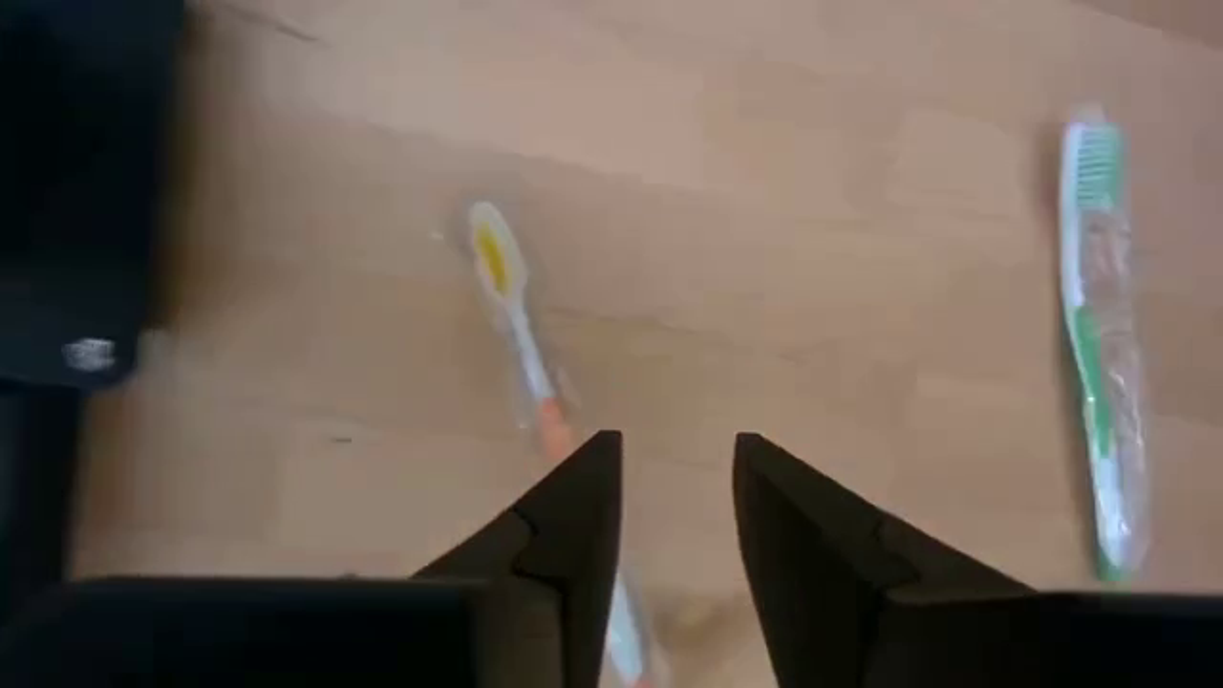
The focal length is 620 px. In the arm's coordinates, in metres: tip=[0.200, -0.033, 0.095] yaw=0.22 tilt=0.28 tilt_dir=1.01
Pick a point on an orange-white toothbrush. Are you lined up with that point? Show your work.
Orange-white toothbrush: pixel (516, 325)
Spot straight below the gripper: (587, 361)
Offset right in the image: about -0.023 m
Offset up in the image: about 0.012 m
Image right, in the arm's axes = (cos(yaw), sin(yaw)) = (cos(0.22), sin(0.22)) = (0.976, 0.218)
Image up, in the arm's axes = (-sin(yaw), cos(yaw)) = (-0.218, 0.976)
Move = offset right * image right + offset up * image up = -0.023 * (0.976, 0.218) + 0.012 * (-0.218, 0.976) = (-0.025, 0.007) m
Target = tip + move = (0.200, -0.033) + (-0.025, 0.007) = (0.175, -0.026) m
Distance to move = sqrt((-0.025)^2 + 0.007^2) = 0.026 m
Lined up (within 0.02 m)? 0.026 >= 0.02, so no
